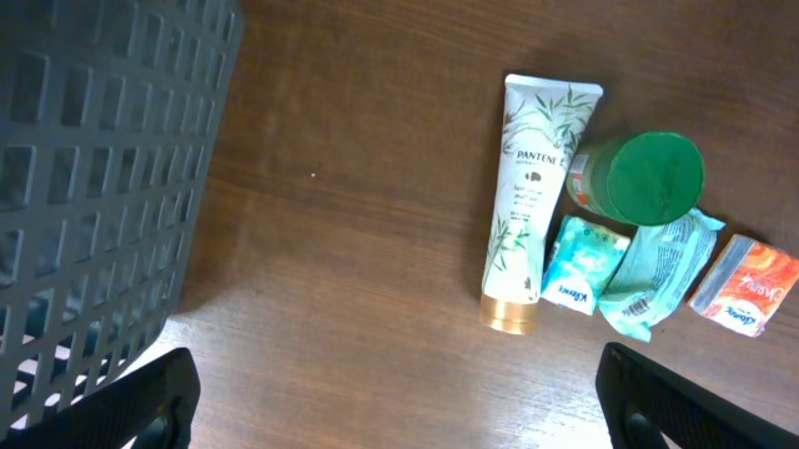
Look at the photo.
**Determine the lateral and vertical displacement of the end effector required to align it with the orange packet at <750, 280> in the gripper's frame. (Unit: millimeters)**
272 millimeters to the right, 103 millimeters down

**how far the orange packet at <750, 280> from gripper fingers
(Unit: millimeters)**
348 millimeters

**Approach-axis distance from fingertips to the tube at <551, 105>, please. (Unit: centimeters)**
26.6 centimeters

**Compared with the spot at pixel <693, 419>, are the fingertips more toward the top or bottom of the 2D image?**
top

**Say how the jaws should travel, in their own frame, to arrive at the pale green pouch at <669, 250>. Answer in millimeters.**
225 millimeters to the right, 95 millimeters down, 223 millimeters forward

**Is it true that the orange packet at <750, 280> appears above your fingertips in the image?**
yes

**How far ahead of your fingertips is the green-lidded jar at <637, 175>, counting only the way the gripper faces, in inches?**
7.5 inches

